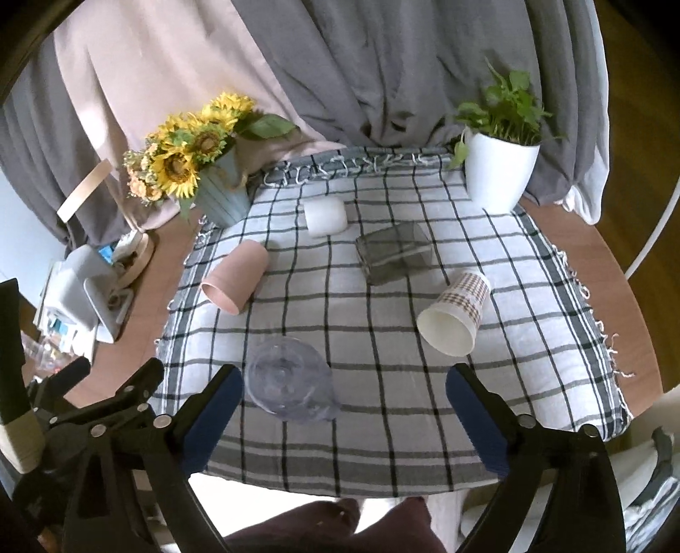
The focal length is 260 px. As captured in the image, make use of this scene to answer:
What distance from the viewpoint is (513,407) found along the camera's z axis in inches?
9.23

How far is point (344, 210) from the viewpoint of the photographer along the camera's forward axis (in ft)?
1.314

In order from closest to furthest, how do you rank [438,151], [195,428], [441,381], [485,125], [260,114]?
1. [195,428]
2. [441,381]
3. [485,125]
4. [260,114]
5. [438,151]

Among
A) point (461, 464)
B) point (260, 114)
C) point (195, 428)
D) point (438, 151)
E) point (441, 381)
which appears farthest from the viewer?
point (438, 151)

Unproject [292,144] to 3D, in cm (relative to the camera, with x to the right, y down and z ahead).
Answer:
(-11.8, -34.2, 53.3)

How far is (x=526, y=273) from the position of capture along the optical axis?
1.082 feet

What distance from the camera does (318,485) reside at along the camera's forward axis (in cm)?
22.8

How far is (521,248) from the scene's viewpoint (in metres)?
0.356

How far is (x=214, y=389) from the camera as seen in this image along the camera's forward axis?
3.47 inches

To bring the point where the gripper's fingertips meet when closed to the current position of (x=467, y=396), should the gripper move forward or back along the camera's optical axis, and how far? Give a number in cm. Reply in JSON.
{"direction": "back", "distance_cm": 4.0}

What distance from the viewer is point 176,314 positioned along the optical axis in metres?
0.397

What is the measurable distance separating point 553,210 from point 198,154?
0.673m

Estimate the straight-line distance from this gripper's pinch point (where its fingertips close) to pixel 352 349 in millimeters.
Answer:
191

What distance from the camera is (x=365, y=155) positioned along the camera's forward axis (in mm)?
521

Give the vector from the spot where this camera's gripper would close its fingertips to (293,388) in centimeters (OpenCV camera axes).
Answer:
(-3.8, 3.4, 5.2)

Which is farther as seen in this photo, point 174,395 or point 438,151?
point 438,151

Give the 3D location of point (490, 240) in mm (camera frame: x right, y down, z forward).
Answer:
(241, -85, 377)

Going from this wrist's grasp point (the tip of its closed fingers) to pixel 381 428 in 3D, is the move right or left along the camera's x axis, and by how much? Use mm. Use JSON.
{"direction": "right", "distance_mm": 40}

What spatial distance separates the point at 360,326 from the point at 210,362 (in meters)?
0.223

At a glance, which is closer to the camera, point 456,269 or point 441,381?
point 441,381

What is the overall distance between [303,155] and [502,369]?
1.867 feet

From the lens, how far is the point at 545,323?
0.281m

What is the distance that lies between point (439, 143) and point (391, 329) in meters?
0.441

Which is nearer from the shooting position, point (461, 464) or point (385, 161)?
point (461, 464)

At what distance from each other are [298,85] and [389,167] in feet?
0.911

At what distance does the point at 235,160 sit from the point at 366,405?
0.468 meters

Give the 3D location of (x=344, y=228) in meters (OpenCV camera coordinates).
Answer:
(0.001, -0.104, 0.420)
